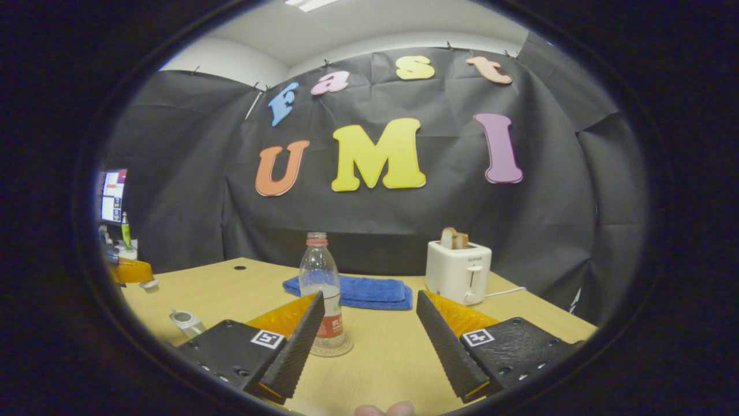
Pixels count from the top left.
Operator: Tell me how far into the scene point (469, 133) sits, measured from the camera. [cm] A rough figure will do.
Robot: 57 centimeters
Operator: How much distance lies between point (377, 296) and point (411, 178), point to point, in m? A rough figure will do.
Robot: 0.45 meters
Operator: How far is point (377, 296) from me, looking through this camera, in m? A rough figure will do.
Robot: 0.44 meters
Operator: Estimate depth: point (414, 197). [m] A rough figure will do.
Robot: 0.63 meters
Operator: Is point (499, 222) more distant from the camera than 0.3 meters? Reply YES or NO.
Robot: YES
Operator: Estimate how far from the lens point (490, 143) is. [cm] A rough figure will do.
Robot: 53 centimeters
